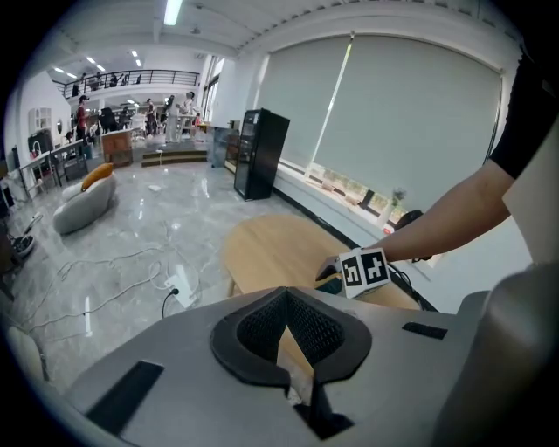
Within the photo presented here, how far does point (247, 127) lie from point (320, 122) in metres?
0.883

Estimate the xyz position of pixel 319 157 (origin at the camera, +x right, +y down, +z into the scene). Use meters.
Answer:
(0.452, -0.818, 1.543)

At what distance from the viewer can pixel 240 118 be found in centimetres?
219.6

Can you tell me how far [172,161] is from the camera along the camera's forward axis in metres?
2.101

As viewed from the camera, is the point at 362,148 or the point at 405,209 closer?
the point at 405,209

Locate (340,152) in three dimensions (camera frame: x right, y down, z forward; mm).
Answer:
(645, -797, 1337)

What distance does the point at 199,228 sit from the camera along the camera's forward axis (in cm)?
102.9

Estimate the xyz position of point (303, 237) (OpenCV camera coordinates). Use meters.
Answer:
(0.089, 0.065, 0.577)

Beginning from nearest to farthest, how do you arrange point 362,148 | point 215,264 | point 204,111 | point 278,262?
point 278,262 < point 215,264 < point 362,148 < point 204,111

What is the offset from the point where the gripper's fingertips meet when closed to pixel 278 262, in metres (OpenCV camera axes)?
(-0.025, 0.080, 0.321)

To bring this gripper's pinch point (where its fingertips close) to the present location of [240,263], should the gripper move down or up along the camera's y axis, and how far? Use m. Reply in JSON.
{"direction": "down", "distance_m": 0.072}

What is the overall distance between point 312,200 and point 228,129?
209.6cm

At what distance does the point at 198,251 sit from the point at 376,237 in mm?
1511

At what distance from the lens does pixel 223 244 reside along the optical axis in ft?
3.203

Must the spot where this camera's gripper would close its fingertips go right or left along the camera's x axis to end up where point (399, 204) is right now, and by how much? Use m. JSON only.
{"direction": "right", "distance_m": 1.033}

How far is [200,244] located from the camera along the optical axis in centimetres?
90.6

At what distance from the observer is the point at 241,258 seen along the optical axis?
1.318ft

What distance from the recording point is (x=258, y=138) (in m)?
1.201

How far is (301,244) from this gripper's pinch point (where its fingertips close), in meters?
0.430

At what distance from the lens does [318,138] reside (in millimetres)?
1467

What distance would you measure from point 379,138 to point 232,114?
2935mm

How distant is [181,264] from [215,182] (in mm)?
1431

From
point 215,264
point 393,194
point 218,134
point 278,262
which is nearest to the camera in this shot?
point 278,262

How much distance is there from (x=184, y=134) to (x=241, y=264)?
548.7 cm

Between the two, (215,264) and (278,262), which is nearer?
(278,262)

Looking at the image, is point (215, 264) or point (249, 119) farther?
point (249, 119)

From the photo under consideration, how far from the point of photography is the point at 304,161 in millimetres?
1719
